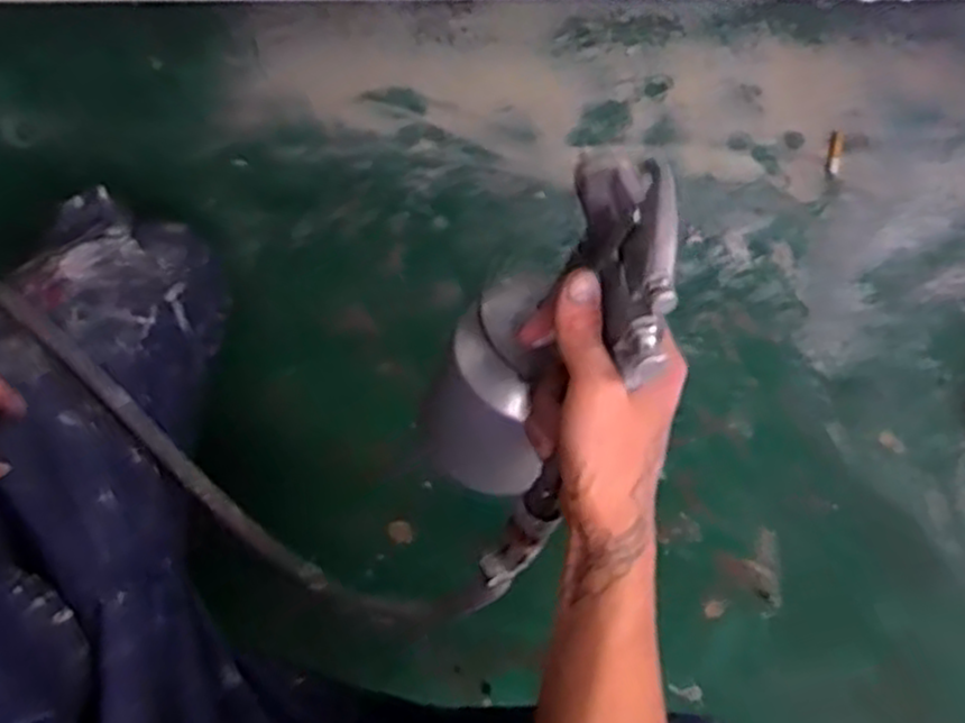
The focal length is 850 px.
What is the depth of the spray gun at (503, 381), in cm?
49.6
